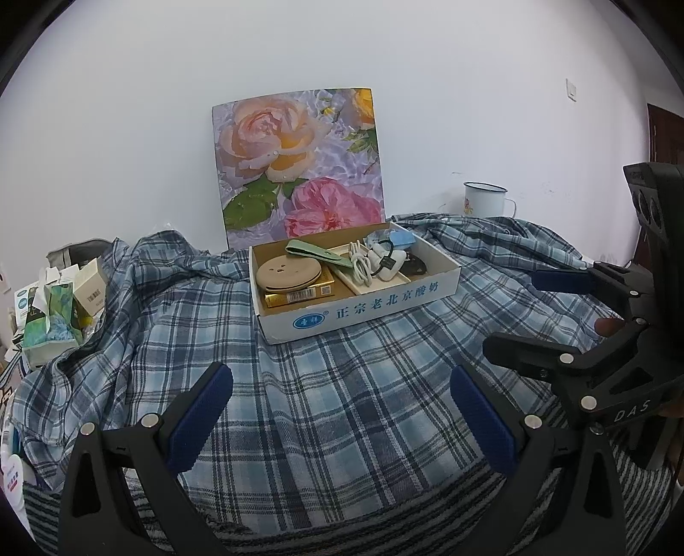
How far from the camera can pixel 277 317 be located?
240 millimetres

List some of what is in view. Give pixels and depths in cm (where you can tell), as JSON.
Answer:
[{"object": "striped cloth", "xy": [342, 526]}, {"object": "white cardboard box", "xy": [364, 310], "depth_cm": 26.9}, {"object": "floral board", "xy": [299, 171], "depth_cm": 42.3}, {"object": "blue plaid shirt", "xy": [342, 385], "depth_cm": 21.1}, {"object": "white enamel mug", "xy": [486, 198], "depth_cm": 47.6}]

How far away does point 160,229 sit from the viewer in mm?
424

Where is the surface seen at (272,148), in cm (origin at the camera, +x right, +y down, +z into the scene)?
(-12.1, -24.3, 40.0)

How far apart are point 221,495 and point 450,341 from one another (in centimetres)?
24.1

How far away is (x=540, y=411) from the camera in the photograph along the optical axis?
152 millimetres

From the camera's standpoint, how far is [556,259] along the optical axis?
33.0 cm

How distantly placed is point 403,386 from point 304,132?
0.422 meters

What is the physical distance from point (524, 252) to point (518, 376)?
26.6cm

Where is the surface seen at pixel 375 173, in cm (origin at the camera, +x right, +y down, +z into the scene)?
(6.1, -21.3, 45.0)

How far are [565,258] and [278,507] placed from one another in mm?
500

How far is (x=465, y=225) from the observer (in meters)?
0.434

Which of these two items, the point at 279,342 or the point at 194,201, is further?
the point at 194,201

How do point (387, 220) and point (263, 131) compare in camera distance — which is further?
point (387, 220)

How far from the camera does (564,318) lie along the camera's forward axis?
242 millimetres

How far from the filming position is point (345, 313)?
0.861 feet

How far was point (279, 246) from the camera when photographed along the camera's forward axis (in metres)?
0.390

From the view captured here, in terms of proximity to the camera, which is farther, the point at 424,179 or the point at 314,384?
the point at 424,179
